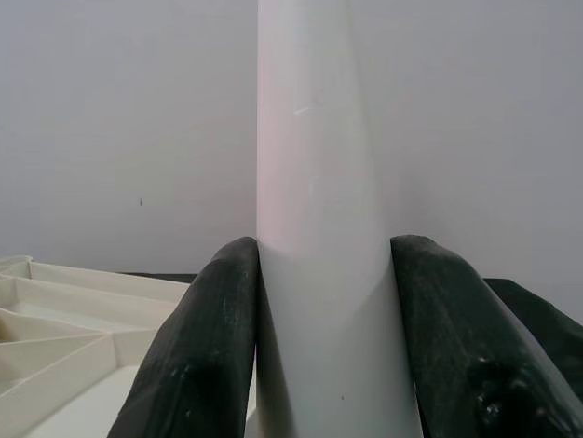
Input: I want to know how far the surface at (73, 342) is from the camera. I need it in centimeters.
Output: 31.7
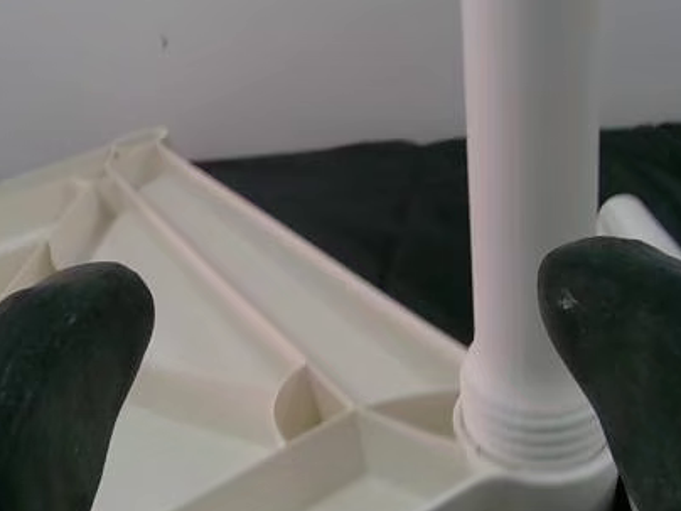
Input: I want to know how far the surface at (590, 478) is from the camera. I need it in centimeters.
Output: 21.3
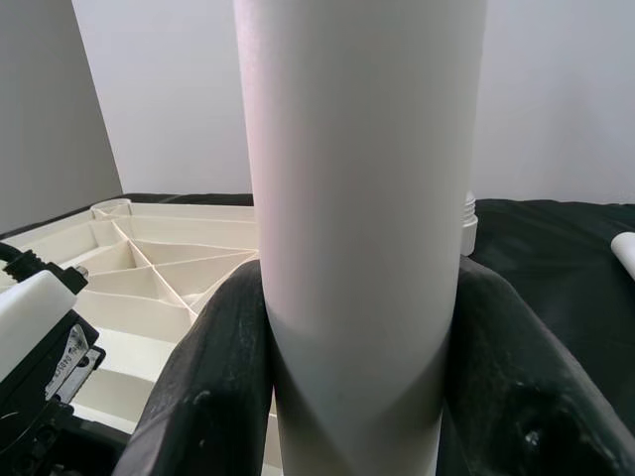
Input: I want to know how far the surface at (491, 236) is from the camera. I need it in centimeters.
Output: 43.0
